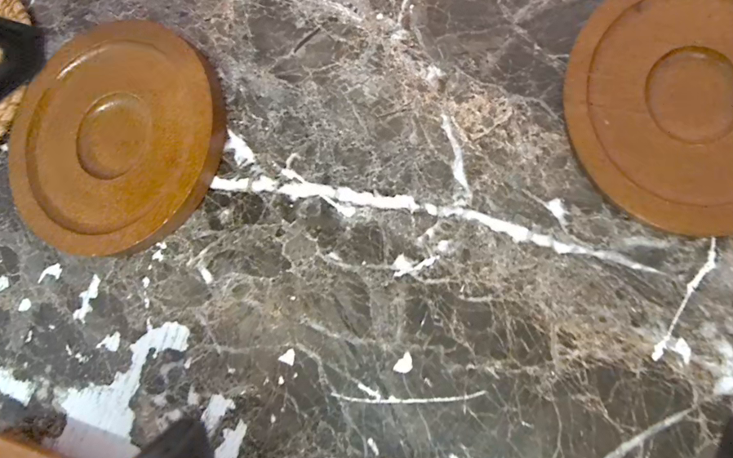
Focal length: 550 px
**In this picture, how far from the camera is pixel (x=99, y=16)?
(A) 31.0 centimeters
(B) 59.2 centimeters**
(A) 31.0 centimeters

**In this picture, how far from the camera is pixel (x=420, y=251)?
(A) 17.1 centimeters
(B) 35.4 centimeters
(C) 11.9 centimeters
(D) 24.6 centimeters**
(D) 24.6 centimeters

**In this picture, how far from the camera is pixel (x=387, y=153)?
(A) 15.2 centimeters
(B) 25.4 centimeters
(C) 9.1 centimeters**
(B) 25.4 centimeters

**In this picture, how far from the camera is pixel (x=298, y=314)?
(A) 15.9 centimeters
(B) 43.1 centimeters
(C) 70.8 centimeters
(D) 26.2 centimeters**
(D) 26.2 centimeters

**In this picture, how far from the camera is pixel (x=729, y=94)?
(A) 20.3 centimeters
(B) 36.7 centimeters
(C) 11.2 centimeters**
(A) 20.3 centimeters

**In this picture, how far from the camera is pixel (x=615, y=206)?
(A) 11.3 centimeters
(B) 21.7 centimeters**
(B) 21.7 centimeters

